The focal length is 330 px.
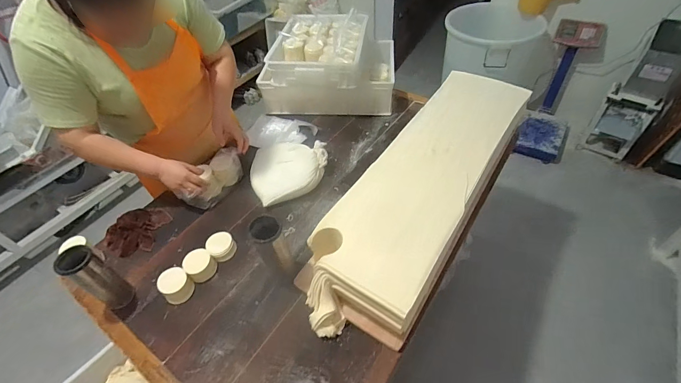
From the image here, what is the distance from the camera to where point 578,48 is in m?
2.169

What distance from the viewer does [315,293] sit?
2.449 ft

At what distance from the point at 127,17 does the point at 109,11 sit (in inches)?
1.49

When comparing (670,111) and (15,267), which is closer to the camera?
(15,267)

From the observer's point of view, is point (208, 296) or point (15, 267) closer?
point (208, 296)

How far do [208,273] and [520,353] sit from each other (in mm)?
1396

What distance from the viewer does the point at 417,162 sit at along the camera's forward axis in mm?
935

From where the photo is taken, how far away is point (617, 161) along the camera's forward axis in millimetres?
2242

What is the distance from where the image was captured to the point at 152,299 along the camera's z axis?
2.807 feet

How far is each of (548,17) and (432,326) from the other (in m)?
2.051

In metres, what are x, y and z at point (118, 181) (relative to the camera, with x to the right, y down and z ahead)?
(-1.453, -0.065, 2.170)

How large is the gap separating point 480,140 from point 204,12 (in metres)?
0.903

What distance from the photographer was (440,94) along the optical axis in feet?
3.756

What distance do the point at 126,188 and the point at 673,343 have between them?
9.895 feet

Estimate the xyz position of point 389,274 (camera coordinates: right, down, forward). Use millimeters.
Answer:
(105, 176, 704)

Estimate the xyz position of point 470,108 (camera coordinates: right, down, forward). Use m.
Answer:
(0.416, -0.267, 1.063)

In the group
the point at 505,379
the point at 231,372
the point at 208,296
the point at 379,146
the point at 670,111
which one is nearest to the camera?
the point at 231,372

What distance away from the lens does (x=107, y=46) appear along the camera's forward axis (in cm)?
84.2

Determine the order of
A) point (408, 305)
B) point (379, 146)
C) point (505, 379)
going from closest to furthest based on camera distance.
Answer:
point (408, 305)
point (379, 146)
point (505, 379)

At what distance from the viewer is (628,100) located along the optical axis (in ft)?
6.711

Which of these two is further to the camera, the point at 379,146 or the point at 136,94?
the point at 379,146

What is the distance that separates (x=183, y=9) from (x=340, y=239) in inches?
29.98

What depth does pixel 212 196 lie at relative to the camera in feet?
3.432
